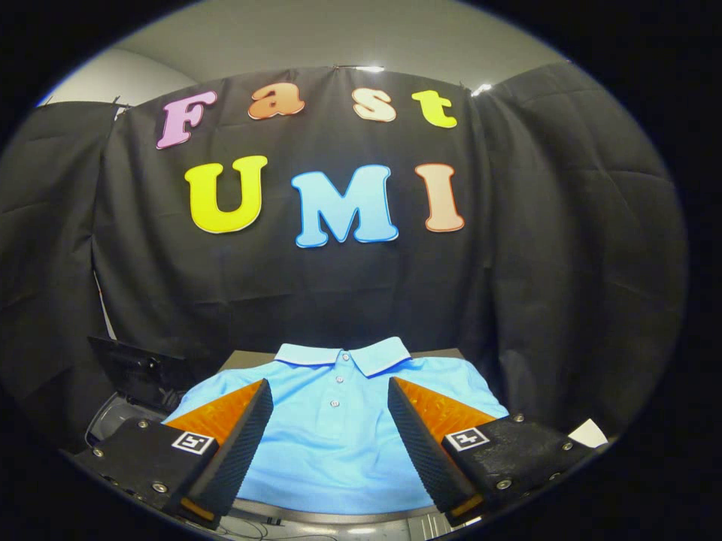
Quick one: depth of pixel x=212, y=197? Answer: 720 millimetres
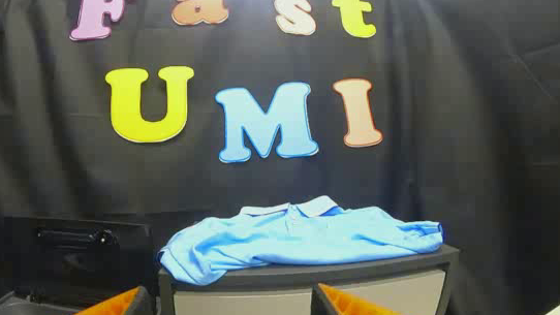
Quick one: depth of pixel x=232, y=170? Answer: 1165 millimetres
